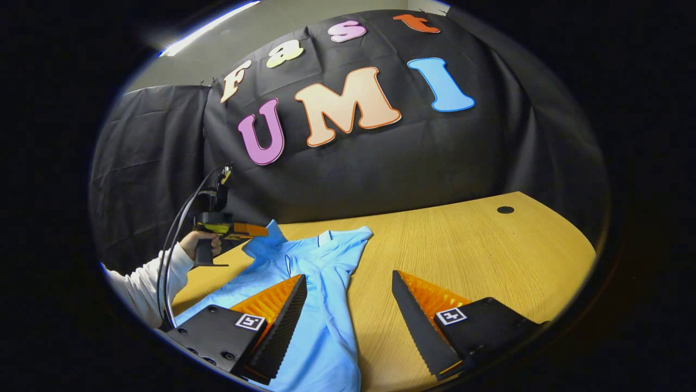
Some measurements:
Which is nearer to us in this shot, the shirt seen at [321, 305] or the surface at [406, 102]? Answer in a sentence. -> It looks like the shirt seen at [321, 305] is nearer.
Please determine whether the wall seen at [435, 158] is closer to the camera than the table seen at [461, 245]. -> No
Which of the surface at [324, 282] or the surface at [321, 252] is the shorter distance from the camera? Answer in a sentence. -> Pretty sure it's the surface at [324, 282].
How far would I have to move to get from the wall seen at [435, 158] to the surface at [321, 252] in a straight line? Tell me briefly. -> Best guess: 491 millimetres.
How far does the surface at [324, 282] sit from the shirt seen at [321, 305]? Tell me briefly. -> Around 58 millimetres, point to point.
